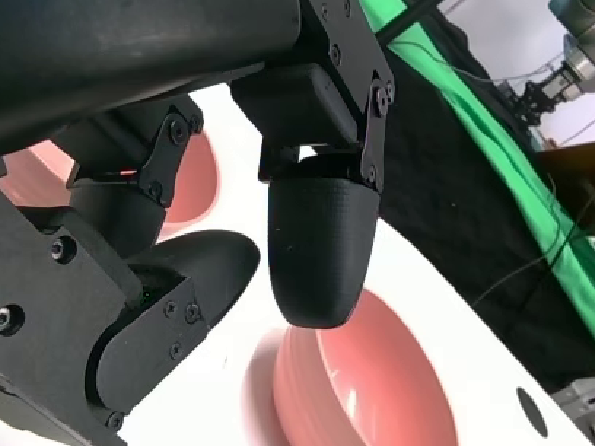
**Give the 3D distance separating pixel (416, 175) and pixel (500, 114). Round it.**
Approx. 38 cm

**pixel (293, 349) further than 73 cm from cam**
No

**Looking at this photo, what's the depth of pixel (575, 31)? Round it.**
Approx. 120 cm

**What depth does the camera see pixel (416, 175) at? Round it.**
Approx. 92 cm

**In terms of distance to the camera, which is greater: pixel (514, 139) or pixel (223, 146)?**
Pixel (514, 139)

